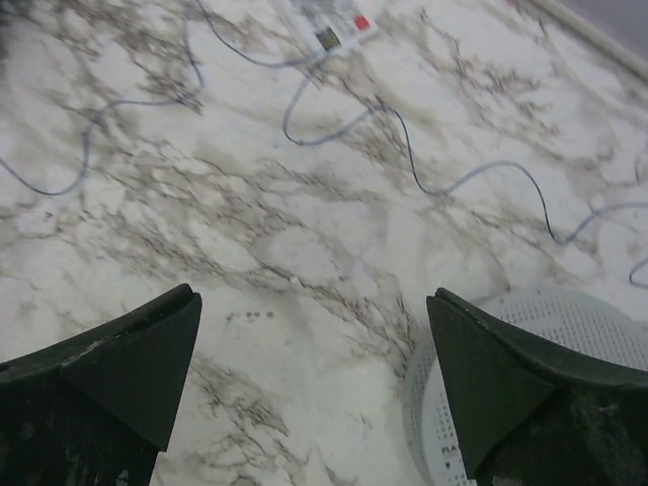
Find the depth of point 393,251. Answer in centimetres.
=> 37 centimetres.
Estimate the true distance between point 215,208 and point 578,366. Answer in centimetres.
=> It comes to 34 centimetres.
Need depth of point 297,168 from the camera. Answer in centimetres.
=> Roughly 38 centimetres from the viewpoint.
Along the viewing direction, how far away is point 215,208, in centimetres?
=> Around 37 centimetres.
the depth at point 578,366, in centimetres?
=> Somewhere near 7 centimetres.
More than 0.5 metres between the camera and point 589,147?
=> no
